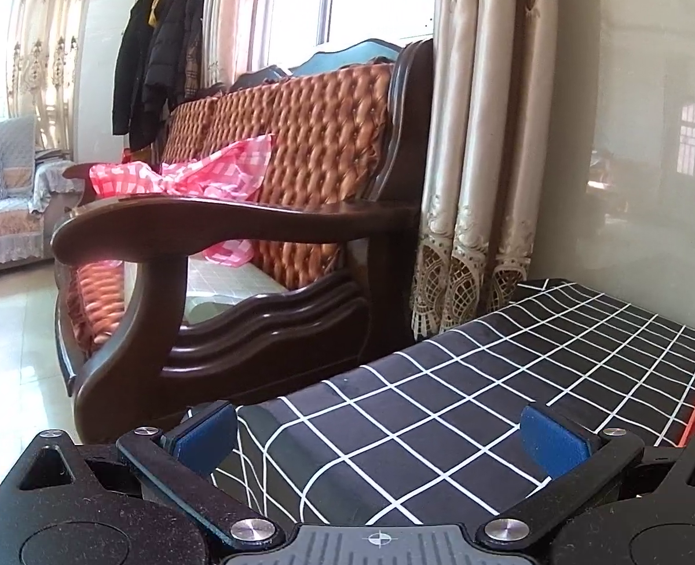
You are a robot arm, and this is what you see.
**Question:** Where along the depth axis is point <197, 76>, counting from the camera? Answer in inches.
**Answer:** It's 68.3 in away.

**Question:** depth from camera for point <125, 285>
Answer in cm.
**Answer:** Somewhere near 73.1 cm.

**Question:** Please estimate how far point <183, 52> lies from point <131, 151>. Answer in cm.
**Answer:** Approximately 56.7 cm.

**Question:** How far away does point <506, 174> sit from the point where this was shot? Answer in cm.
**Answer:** Depth: 60.4 cm.

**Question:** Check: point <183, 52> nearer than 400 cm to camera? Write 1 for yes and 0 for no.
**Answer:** 1

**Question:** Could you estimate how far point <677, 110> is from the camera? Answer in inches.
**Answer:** Roughly 17.8 in from the viewpoint.

